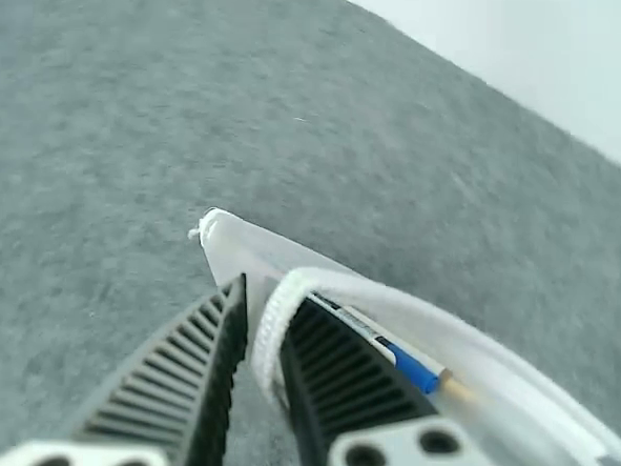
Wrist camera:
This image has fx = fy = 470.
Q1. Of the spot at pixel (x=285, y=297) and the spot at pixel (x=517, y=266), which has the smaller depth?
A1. The spot at pixel (x=285, y=297)

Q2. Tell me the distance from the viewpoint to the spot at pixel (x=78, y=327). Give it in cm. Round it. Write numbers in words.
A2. Twenty-eight centimetres

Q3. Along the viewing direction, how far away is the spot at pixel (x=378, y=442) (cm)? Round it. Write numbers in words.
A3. Seven centimetres

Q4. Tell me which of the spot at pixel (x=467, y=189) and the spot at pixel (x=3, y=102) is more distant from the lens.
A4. The spot at pixel (x=467, y=189)

